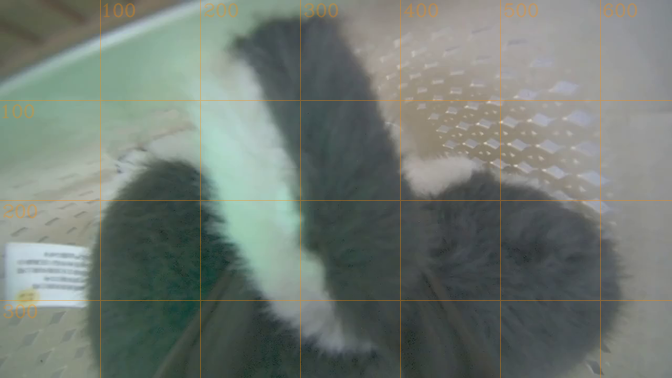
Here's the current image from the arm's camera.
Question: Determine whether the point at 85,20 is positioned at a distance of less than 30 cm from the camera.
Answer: yes

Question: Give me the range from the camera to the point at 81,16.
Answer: 15.0 cm

